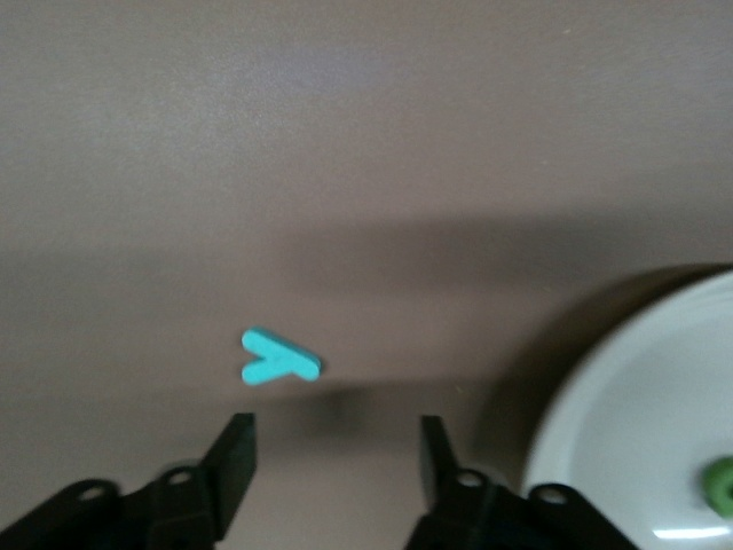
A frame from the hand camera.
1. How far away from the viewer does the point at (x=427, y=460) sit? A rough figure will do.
13 centimeters
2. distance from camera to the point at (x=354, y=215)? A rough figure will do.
18 centimeters
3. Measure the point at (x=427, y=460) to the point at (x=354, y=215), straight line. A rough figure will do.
10 centimeters
